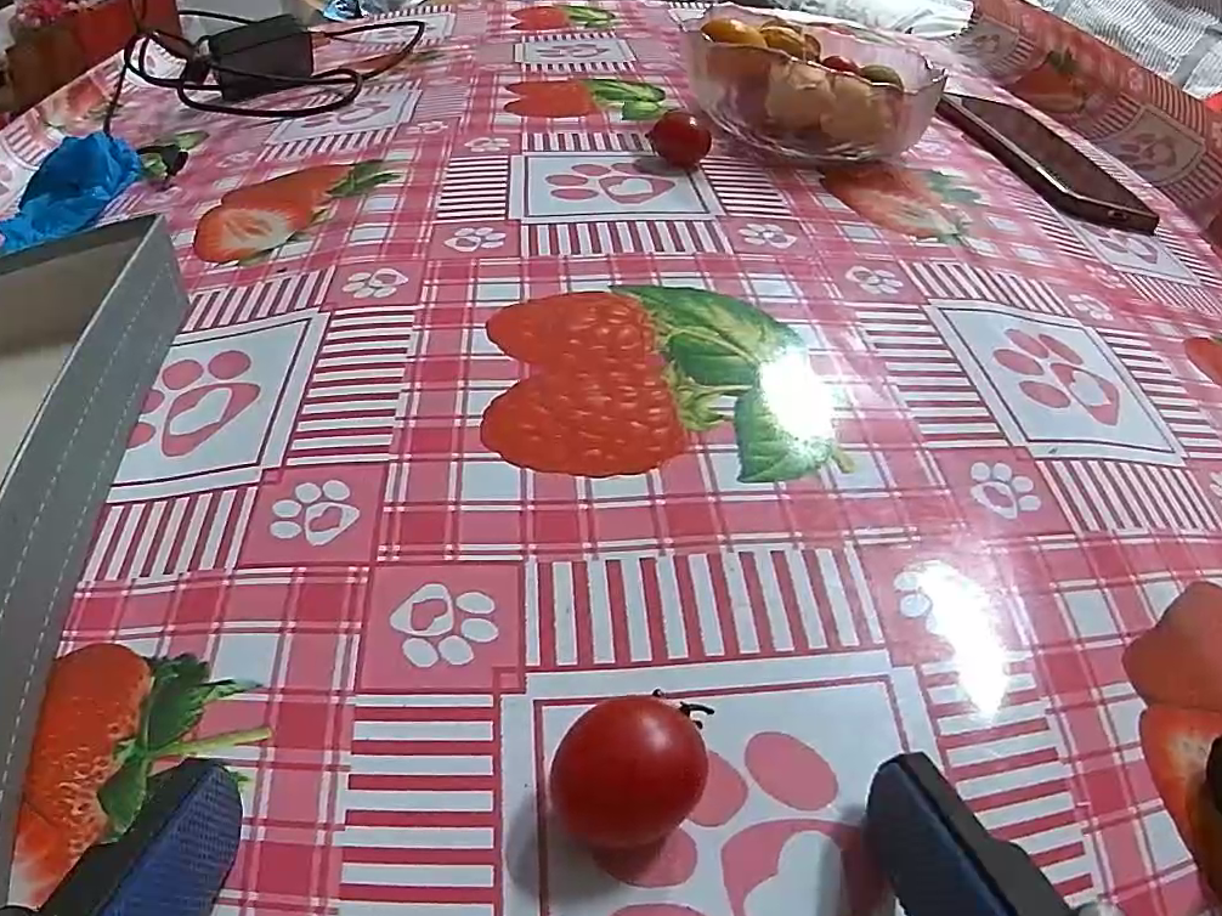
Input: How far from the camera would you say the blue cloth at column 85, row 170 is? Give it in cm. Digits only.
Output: 27.9
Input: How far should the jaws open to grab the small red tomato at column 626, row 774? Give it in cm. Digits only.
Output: 2.4
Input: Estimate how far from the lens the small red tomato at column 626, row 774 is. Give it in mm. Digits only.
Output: 98
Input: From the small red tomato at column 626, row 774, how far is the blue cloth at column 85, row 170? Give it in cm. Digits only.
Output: 37.0
